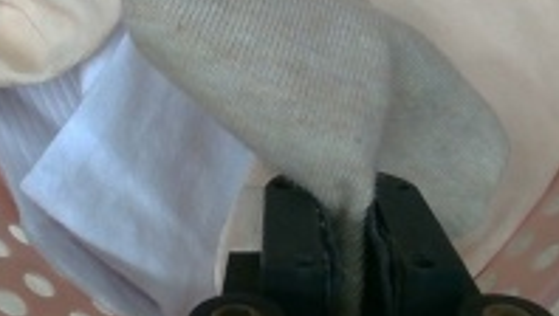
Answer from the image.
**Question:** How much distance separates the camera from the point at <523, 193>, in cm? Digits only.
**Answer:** 17.9

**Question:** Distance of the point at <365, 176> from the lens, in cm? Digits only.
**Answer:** 9.6

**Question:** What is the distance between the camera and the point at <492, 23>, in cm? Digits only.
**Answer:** 18.3

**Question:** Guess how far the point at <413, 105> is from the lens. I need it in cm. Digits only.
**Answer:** 12.4

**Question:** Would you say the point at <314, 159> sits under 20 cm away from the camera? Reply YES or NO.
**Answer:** YES

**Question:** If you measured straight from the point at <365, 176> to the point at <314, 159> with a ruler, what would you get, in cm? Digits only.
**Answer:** 0.8

